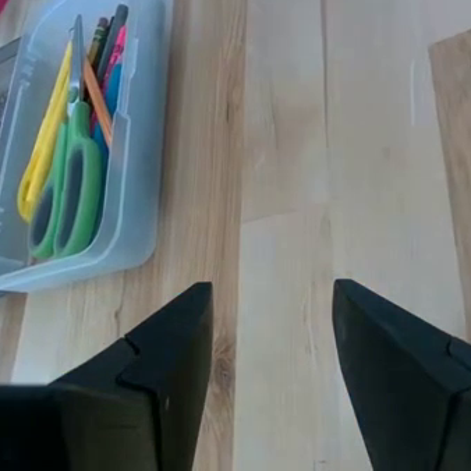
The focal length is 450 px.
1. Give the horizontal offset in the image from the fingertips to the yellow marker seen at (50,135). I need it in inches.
It's 5.4 inches left.
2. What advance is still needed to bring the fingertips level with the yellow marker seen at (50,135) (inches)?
About 8.3 inches.
